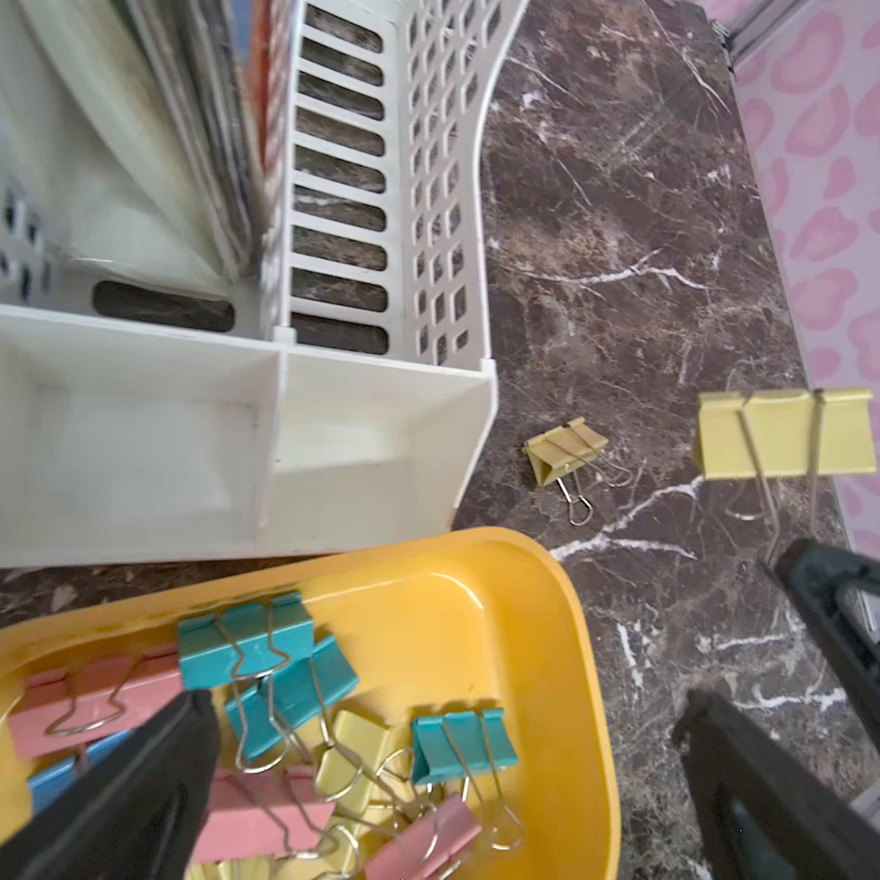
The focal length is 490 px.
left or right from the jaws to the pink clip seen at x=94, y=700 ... Left.
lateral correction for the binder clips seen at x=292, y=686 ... Left.
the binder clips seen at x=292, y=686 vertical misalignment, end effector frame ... 0.094 m down.
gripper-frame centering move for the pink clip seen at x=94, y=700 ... 0.122 m left; 0.065 m down.
